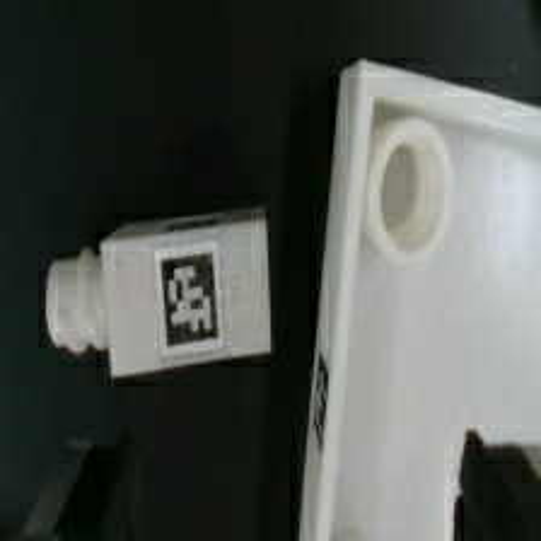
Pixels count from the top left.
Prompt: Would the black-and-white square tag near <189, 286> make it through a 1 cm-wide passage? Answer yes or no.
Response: no

